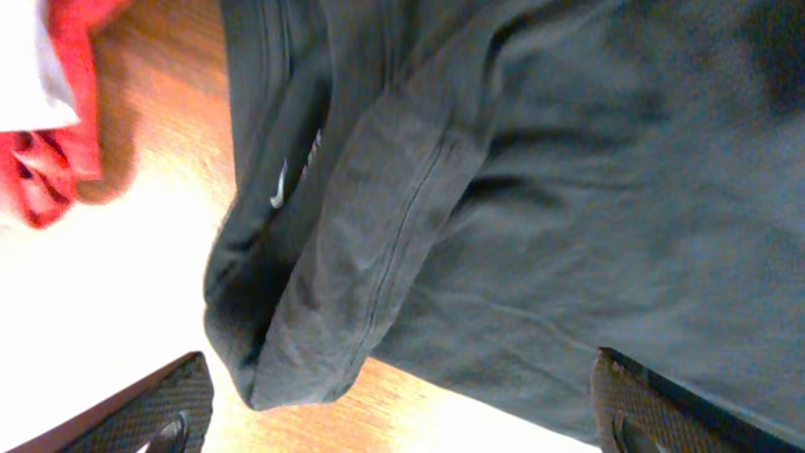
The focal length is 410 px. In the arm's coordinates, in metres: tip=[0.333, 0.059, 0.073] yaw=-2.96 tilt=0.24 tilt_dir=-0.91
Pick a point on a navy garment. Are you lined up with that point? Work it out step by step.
Navy garment: at (541, 213)
Where the gripper would land: (423, 259)
Error right in the image ≈ 0.048 m
Error up in the image ≈ 0.022 m
Image right, in the arm's axes = (cos(yaw), sin(yaw)) = (cos(-2.96), sin(-2.96)) = (-0.984, -0.181)
Image up, in the arm's axes = (-sin(yaw), cos(yaw)) = (0.181, -0.984)
Move = error right × image right + error up × image up = 0.048 × (-0.984, -0.181) + 0.022 × (0.181, -0.984) = (-0.043, -0.030) m
New position = tip + move = (0.333, 0.059) + (-0.043, -0.030) = (0.290, 0.029) m
Distance to move = √((-0.043)² + (-0.030)²) = 0.052 m
Lined up (within 0.02 m)? 0.052 ≥ 0.02, so no
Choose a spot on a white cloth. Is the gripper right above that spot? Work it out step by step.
White cloth: at (38, 101)
Where the gripper would land: (423, 259)
Error right in the image ≈ -0.114 m
Error up in the image ≈ 0.062 m
Image right, in the arm's axes = (cos(yaw), sin(yaw)) = (cos(-2.96), sin(-2.96)) = (-0.984, -0.181)
Image up, in the arm's axes = (-sin(yaw), cos(yaw)) = (0.181, -0.984)
Move = error right × image right + error up × image up = -0.114 × (-0.984, -0.181) + 0.062 × (0.181, -0.984) = (0.123, -0.040) m
New position = tip + move = (0.333, 0.059) + (0.123, -0.040) = (0.456, 0.019) m
Distance to move = √(0.123² + (-0.040)²) = 0.129 m
Lined up (within 0.02 m)? 0.129 ≥ 0.02, so no
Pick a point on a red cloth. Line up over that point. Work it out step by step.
Red cloth: at (48, 157)
Where the gripper would land: (423, 259)
Error right in the image ≈ -0.142 m
Error up in the image ≈ 0.042 m
Image right, in the arm's axes = (cos(yaw), sin(yaw)) = (cos(-2.96), sin(-2.96)) = (-0.984, -0.181)
Image up, in the arm's axes = (-sin(yaw), cos(yaw)) = (0.181, -0.984)
Move = error right × image right + error up × image up = -0.142 × (-0.984, -0.181) + 0.042 × (0.181, -0.984) = (0.147, -0.016) m
New position = tip + move = (0.333, 0.059) + (0.147, -0.016) = (0.480, 0.043) m
Distance to move = √(0.147² + (-0.016)²) = 0.148 m
Lined up already (within 0.02 m)? 0.148 ≥ 0.02, so no
